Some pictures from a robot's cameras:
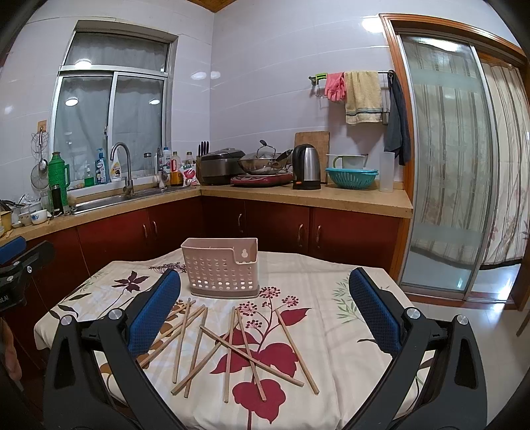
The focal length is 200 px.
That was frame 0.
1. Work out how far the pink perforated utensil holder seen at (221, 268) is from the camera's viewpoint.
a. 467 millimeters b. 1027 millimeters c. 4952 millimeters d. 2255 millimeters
a. 467 millimeters
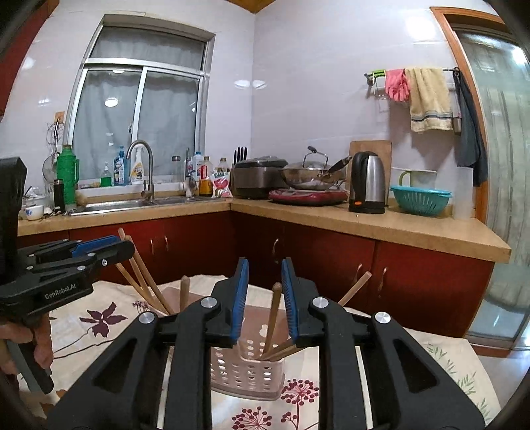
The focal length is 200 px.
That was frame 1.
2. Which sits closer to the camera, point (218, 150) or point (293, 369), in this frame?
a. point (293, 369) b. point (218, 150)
a. point (293, 369)
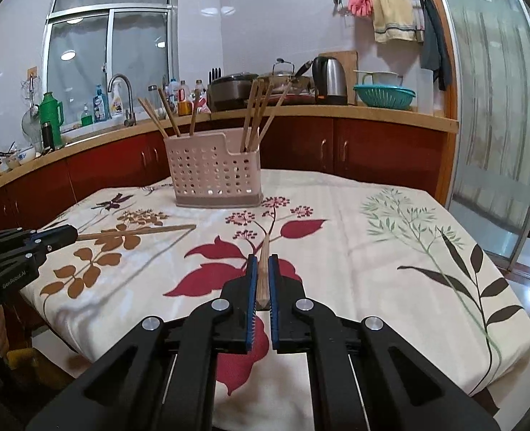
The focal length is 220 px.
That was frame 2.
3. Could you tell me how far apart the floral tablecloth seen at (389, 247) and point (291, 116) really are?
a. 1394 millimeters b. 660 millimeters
b. 660 millimeters
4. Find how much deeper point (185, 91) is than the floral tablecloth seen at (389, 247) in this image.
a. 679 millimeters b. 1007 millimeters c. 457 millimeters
b. 1007 millimeters
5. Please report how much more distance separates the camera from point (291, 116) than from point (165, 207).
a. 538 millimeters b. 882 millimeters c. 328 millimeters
c. 328 millimeters
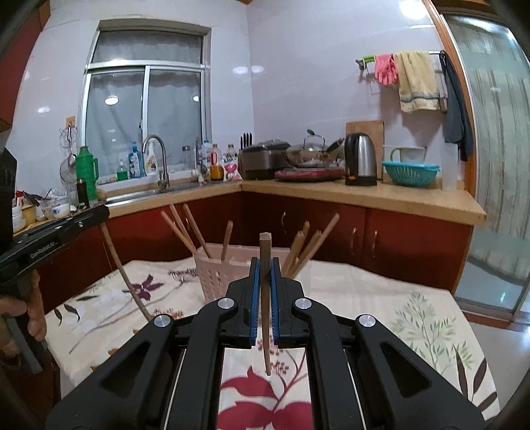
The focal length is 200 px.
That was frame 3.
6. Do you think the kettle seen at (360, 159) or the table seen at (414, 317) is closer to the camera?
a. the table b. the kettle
a. the table
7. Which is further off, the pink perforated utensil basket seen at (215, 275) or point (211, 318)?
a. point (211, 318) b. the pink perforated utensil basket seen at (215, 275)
b. the pink perforated utensil basket seen at (215, 275)
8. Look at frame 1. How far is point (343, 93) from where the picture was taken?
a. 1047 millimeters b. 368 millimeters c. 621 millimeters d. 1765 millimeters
a. 1047 millimeters
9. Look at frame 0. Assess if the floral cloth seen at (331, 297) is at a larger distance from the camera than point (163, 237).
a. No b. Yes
a. No
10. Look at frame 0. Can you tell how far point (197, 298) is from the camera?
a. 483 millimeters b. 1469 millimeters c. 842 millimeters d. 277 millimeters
a. 483 millimeters
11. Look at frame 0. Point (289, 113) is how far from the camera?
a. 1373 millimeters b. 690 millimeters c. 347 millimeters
a. 1373 millimeters
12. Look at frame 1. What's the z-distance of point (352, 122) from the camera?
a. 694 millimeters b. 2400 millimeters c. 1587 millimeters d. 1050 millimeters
d. 1050 millimeters
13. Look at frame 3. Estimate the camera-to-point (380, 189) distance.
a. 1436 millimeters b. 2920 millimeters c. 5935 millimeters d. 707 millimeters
d. 707 millimeters
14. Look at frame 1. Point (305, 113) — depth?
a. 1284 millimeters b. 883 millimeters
a. 1284 millimeters
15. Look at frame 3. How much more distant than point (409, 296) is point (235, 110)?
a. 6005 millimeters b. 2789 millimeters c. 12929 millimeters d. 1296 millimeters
d. 1296 millimeters
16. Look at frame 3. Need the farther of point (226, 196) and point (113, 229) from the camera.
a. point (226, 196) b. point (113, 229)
a. point (226, 196)
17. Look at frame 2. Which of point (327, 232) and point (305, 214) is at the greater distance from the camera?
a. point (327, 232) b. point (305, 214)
b. point (305, 214)
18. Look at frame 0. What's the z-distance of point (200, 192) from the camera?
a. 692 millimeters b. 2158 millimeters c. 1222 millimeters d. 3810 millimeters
c. 1222 millimeters
